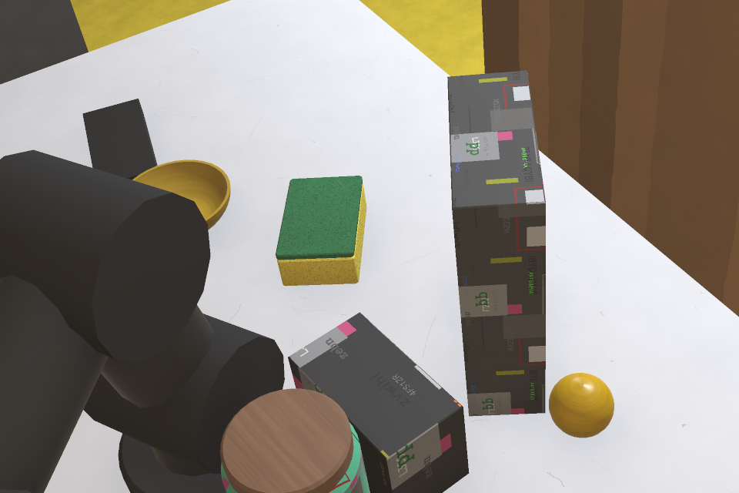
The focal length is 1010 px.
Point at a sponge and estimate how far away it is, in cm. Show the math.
Location: (322, 231)
Edge pixels: (280, 230), (363, 230)
Size in the image = 363 − 280 = 83 px
Real size ≈ 7.5 cm
Distance = focal length × real size ÷ size in the image = 1010 × 7.5 ÷ 83 = 91.3 cm
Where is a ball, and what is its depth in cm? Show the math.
Location: (581, 405)
Edge pixels: (549, 405), (613, 405)
Size in the image = 613 − 549 = 64 px
Real size ≈ 4.6 cm
Distance = focal length × real size ÷ size in the image = 1010 × 4.6 ÷ 64 = 72.6 cm
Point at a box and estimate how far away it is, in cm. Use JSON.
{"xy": [387, 408], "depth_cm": 69.4}
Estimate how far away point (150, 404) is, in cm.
66.3
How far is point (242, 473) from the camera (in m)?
0.606
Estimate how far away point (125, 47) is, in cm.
125.3
